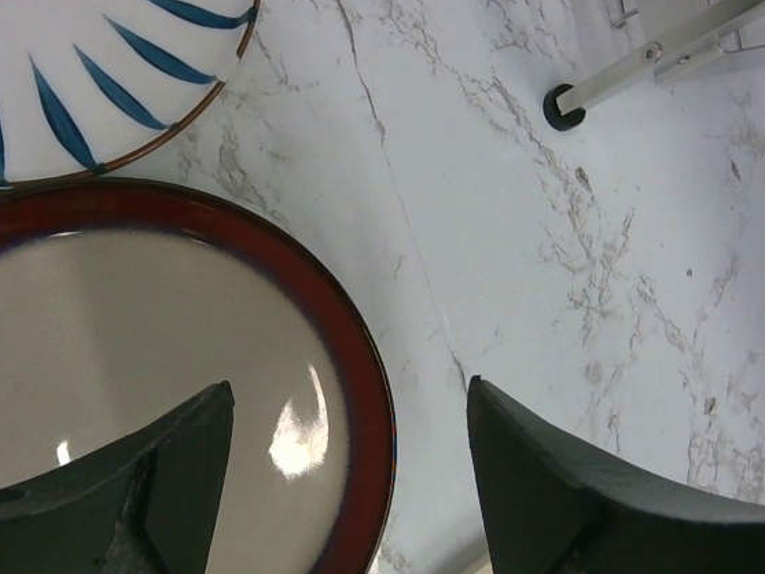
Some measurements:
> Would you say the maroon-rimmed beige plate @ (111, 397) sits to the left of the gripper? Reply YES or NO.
YES
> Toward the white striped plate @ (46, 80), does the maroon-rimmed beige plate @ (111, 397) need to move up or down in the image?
up
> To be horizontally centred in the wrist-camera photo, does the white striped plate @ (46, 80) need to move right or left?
right
